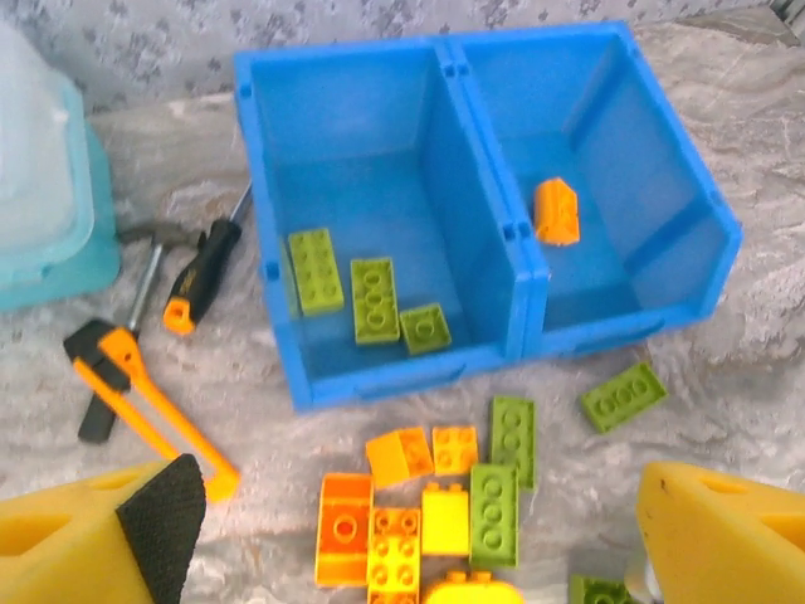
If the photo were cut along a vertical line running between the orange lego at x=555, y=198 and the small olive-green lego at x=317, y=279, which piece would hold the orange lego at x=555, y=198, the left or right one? right
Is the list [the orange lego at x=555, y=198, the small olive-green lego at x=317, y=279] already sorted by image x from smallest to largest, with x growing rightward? no
